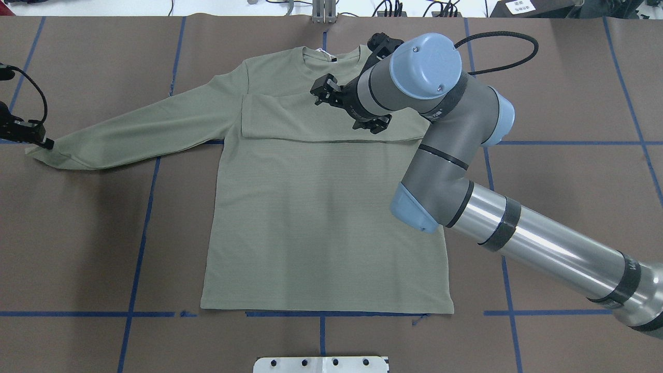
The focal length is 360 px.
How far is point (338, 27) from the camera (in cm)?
102.5
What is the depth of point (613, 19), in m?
1.041
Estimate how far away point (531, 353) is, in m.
0.735
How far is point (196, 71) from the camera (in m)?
0.969
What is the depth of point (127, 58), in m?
0.982
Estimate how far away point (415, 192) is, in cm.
49.9
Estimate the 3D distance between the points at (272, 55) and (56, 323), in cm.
79.0
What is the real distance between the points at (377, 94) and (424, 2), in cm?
87.5
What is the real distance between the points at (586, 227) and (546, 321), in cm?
24.0
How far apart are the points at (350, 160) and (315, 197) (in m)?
0.123
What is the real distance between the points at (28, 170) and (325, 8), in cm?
84.1
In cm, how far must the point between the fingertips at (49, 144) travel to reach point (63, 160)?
4.6
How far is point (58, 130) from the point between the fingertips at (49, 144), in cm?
8.6
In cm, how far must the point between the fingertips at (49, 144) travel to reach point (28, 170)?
9.7
